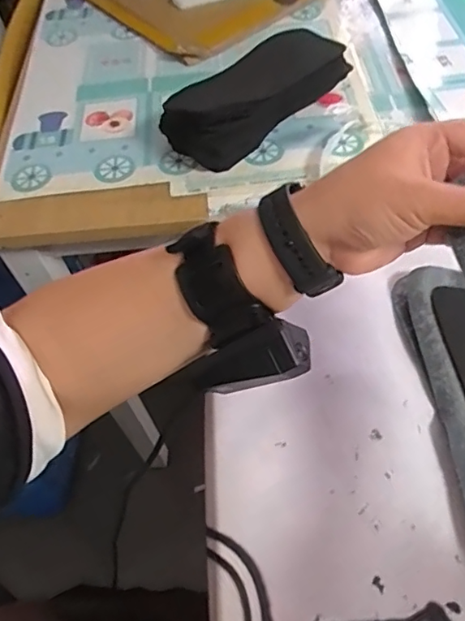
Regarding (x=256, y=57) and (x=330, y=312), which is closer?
(x=330, y=312)

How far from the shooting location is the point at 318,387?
379mm

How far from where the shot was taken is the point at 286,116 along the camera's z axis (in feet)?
1.772

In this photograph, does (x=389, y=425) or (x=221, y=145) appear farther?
(x=221, y=145)

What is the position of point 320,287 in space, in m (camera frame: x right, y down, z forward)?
(0.052, -0.013, 0.312)

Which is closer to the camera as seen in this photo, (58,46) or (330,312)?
(330,312)

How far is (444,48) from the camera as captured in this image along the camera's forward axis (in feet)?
1.906

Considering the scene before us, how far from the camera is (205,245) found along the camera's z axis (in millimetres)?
306

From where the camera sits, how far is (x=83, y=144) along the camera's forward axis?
1.864 ft

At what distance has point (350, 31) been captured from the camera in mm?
635

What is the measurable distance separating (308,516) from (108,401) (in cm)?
15.2

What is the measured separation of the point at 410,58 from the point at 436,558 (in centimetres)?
50.4

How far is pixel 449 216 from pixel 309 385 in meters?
0.161

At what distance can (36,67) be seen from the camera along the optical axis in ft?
2.087

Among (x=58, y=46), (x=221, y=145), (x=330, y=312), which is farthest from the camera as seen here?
(x=58, y=46)

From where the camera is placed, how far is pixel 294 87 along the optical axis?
0.501m

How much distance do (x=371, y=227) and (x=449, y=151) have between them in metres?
0.062

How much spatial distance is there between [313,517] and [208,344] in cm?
12.9

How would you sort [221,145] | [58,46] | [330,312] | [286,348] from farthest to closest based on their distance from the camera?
1. [58,46]
2. [221,145]
3. [330,312]
4. [286,348]

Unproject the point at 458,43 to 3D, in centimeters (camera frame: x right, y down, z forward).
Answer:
(25.4, -30.1, 58.7)

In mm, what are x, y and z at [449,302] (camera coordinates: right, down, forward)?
(164, -6, 399)

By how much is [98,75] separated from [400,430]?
1.759 feet

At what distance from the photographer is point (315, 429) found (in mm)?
366
